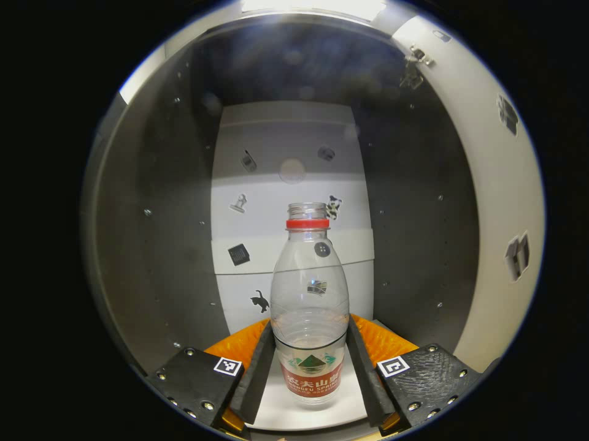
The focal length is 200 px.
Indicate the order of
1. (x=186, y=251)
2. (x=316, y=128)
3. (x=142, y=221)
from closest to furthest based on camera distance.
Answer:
(x=142, y=221), (x=186, y=251), (x=316, y=128)

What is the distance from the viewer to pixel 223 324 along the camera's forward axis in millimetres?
334

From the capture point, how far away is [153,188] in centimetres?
17.4

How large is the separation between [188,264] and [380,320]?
39.9cm

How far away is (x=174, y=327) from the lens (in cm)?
16.7

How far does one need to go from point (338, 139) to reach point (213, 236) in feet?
1.229

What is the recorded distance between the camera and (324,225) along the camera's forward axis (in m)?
0.123

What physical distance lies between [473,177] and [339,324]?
0.681ft

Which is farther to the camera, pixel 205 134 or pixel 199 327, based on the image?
pixel 205 134

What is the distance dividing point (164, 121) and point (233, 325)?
435 millimetres

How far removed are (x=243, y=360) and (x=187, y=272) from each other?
205mm

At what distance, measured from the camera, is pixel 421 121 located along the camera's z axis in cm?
20.1

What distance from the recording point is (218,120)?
38.1 cm

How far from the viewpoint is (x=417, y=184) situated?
9.52 inches

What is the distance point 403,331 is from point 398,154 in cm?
36.1

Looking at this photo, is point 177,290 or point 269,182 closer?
point 177,290

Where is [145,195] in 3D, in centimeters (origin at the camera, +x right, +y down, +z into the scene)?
(-15.7, -3.0, 15.9)

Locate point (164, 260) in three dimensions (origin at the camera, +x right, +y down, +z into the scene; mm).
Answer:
(-154, 51, 190)

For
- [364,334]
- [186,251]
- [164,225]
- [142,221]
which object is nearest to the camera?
[364,334]

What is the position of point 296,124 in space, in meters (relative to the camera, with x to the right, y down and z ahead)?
(-0.001, -0.259, 0.415)

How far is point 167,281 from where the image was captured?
187 millimetres

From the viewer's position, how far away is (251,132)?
1.303ft

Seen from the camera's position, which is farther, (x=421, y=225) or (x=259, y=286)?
(x=259, y=286)
